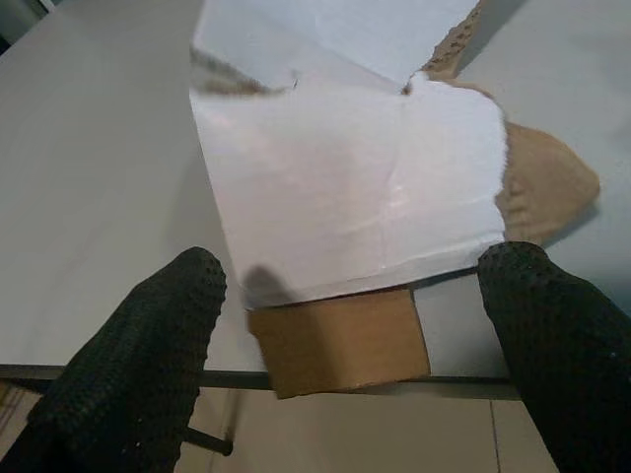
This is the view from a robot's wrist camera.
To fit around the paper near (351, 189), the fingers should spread 0.081 m.
